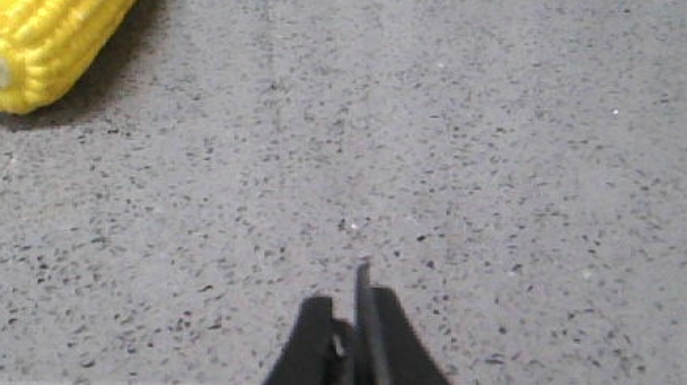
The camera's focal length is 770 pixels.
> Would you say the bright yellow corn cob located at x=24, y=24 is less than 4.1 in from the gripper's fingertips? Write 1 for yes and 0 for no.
0
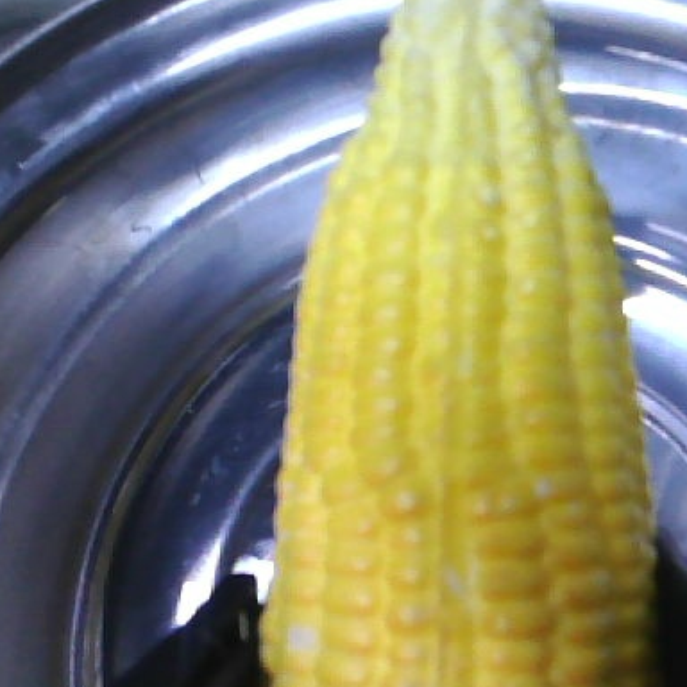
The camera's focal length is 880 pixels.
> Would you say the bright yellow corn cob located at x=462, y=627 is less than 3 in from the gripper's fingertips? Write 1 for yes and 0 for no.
1
